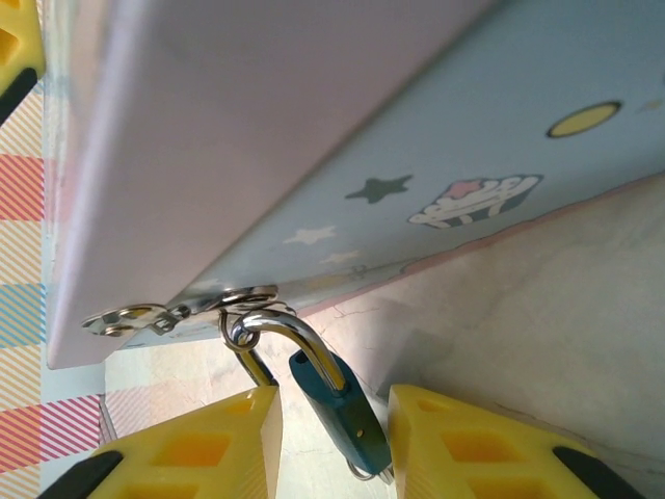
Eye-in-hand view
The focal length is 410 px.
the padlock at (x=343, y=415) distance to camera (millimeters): 93
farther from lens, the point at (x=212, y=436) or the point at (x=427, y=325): point at (x=427, y=325)
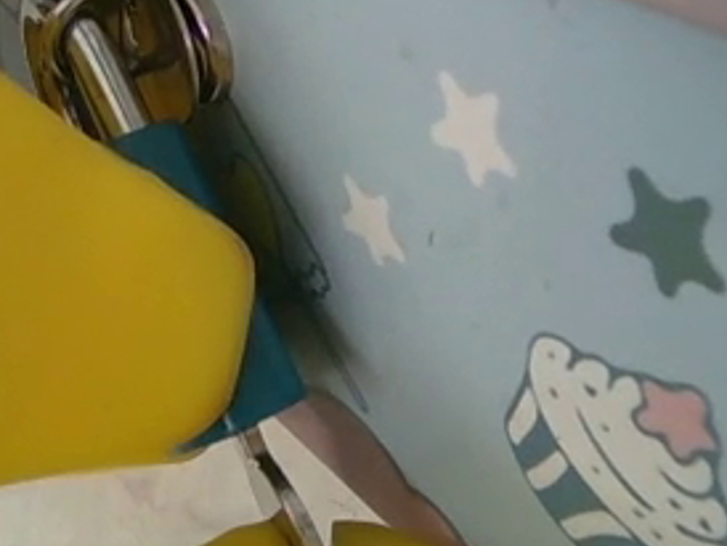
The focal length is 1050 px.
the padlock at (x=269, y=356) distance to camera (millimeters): 87
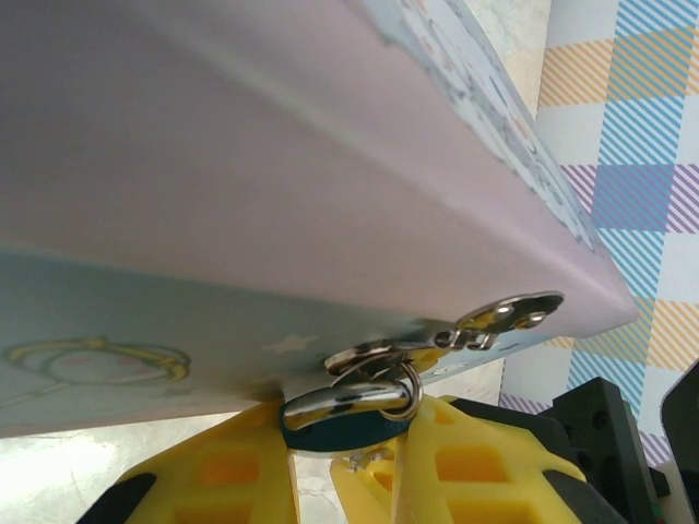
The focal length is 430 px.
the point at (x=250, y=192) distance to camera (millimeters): 38
